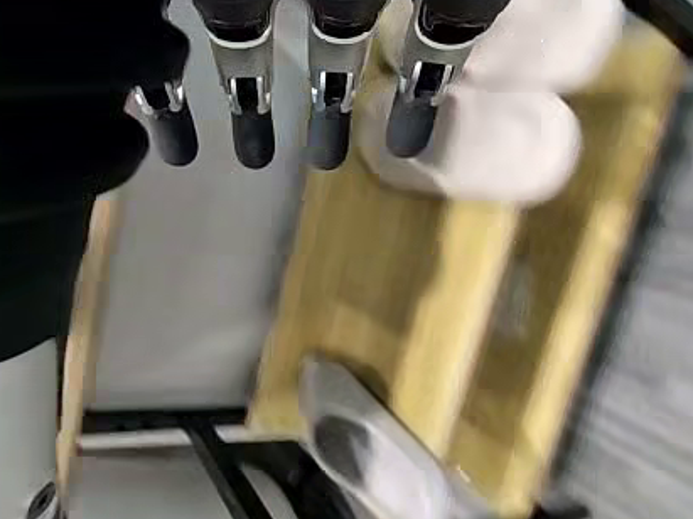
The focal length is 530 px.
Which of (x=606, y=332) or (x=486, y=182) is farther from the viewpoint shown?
(x=606, y=332)

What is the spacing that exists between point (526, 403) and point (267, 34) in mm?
633

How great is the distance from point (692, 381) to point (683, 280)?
12.0 cm

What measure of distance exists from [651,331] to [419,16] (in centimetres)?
71.5

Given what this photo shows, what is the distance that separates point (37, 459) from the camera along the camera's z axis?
0.224 feet

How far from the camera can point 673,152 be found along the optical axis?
0.707 metres

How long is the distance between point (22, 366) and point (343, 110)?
133mm

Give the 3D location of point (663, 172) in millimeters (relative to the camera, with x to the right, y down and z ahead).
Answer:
(400, -111, 716)

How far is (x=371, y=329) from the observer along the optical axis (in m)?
0.629

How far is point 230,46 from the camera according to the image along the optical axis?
0.438ft

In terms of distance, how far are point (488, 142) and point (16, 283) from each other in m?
0.453

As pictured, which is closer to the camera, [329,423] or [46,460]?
[46,460]

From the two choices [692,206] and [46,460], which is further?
[692,206]

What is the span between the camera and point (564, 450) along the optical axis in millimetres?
792

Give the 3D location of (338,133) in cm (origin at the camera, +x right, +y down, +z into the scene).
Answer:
(-0.3, -4.4, 18.7)

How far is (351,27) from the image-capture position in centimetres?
13.1

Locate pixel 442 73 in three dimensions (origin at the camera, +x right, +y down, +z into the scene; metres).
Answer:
(0.024, -0.048, 0.139)

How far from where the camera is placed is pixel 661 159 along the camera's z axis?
0.719 meters

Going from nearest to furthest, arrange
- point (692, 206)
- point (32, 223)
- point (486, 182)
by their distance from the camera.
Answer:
point (32, 223) < point (486, 182) < point (692, 206)

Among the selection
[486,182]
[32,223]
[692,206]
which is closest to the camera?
[32,223]

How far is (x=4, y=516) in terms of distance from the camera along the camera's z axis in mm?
66

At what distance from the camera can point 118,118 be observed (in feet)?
0.193

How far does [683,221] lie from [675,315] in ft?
0.381
